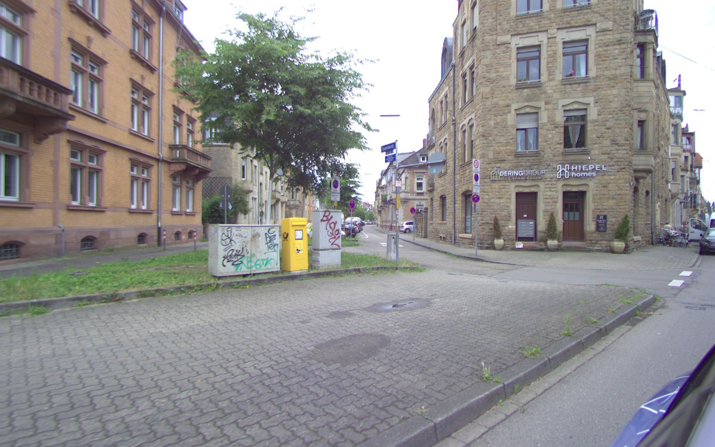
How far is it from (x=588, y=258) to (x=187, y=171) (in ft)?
73.3

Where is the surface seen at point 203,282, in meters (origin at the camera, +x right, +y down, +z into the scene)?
(-2.92, 1.08, 7.09)

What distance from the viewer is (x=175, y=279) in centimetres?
701

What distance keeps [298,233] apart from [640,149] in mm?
19695

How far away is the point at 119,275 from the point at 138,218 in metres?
12.5

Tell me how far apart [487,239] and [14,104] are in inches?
801

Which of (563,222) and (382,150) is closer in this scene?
(382,150)

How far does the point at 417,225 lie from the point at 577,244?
20.6 meters

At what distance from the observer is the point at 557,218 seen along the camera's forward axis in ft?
63.8

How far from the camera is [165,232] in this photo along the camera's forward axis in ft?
70.0

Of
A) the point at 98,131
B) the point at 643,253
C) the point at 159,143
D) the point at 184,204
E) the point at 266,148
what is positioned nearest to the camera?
the point at 266,148

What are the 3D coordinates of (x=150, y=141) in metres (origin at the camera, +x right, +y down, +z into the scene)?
(-11.07, -4.21, 19.92)

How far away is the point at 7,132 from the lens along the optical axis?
1150 centimetres

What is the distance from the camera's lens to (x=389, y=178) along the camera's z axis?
6781 cm

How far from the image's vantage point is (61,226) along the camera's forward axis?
13717 mm

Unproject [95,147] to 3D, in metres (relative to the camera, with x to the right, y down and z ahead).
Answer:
(-10.99, -3.07, 15.56)

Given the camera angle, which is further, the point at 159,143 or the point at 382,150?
the point at 159,143

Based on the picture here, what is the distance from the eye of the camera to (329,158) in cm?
1461

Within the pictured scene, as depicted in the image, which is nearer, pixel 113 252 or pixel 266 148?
pixel 266 148

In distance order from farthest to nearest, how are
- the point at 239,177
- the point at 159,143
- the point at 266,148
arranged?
1. the point at 239,177
2. the point at 159,143
3. the point at 266,148

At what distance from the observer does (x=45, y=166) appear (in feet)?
41.7

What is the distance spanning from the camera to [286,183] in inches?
580

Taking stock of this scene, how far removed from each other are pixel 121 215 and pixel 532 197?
2078cm
